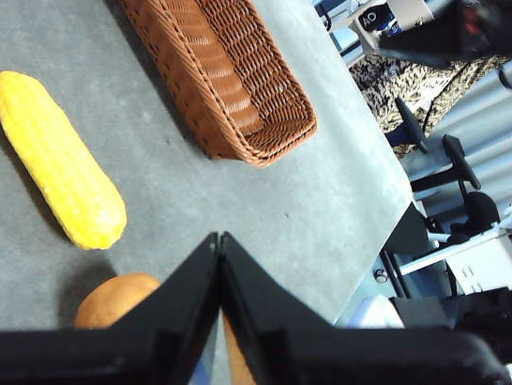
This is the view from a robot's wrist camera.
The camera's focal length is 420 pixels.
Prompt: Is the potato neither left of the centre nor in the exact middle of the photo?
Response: No

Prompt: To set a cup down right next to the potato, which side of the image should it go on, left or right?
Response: Left

